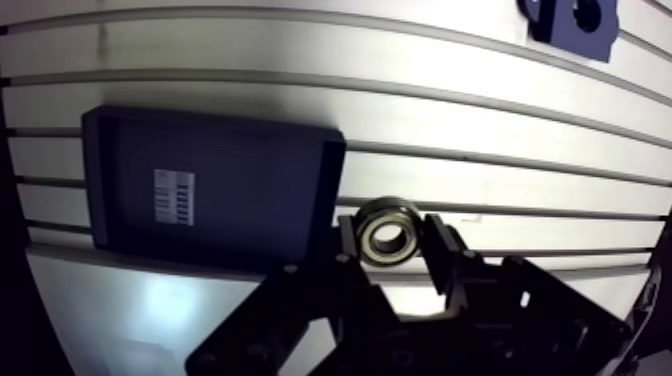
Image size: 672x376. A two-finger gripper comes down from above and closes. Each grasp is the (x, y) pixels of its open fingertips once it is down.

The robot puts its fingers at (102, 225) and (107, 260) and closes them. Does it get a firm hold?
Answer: No

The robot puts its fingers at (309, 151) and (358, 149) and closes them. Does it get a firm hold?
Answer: Yes

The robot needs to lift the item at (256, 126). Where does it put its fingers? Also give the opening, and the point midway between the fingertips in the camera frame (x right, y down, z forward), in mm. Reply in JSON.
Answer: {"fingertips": [[172, 142], [181, 91]], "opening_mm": 42, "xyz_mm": [-113, -58, 281]}

